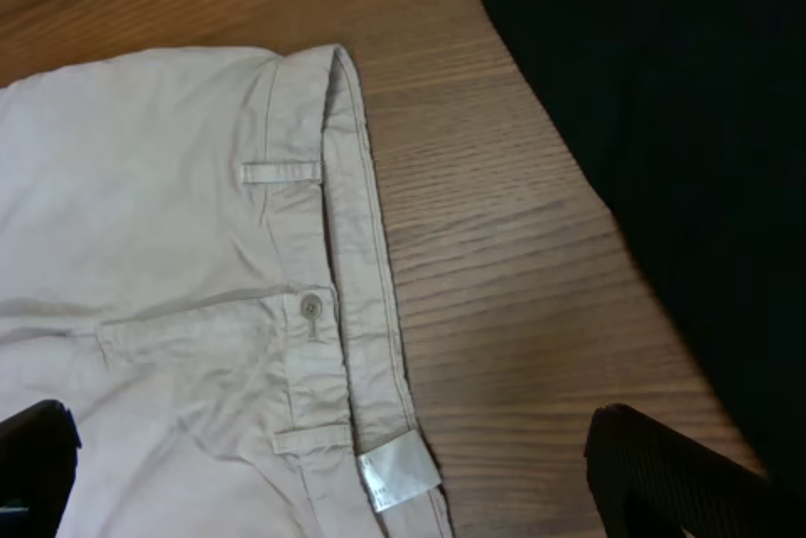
Query: Is the small white label near (400, 476) on the left or right of the gripper as seen in the photo?
Result: right
Query: Operator check: the black garment near (685, 34) left or right of TCP?
Result: right
Query: What's the distance to the small white label near (400, 476) from the camera position? Round it.
Result: approx. 36 centimeters
Query: Checking: how far is the black garment near (685, 34) from my camera right now? Round it.
Result: approx. 32 centimeters
